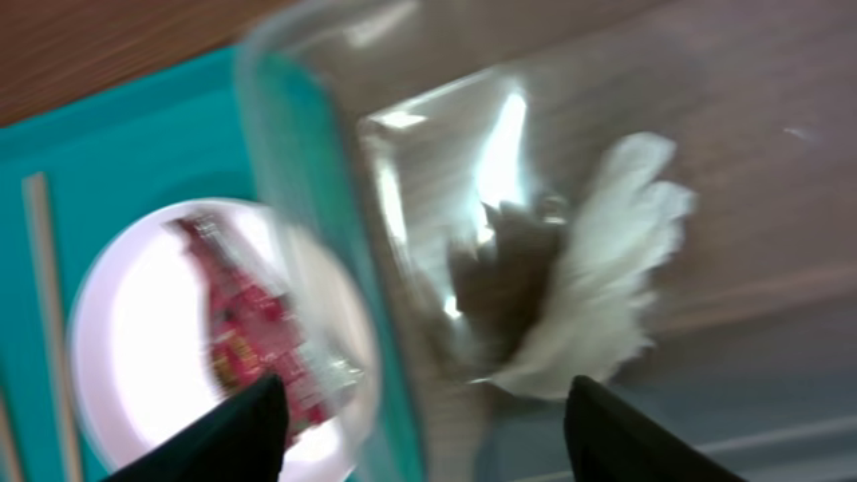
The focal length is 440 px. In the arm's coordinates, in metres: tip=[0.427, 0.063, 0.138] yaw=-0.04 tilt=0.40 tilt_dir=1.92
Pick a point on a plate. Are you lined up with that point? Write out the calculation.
Plate: pixel (143, 383)
Where the gripper would land: (467, 291)
Error right in the image ~ -0.194 m
Error up in the image ~ -0.063 m
Image right, in the arm's axes = (cos(yaw), sin(yaw)) = (cos(-0.04), sin(-0.04)) = (0.999, -0.040)
Image up, in the arm's axes = (-sin(yaw), cos(yaw)) = (0.040, 0.999)
Move = error right * image right + error up * image up = -0.194 * (0.999, -0.040) + (-0.063) * (0.040, 0.999) = (-0.196, -0.055) m
Target = tip + move = (0.427, 0.063) + (-0.196, -0.055) = (0.231, 0.008) m
Length of the move = sqrt((-0.196)**2 + (-0.055)**2) = 0.204 m
Lined up (within 0.02 m)? 0.204 >= 0.02, so no
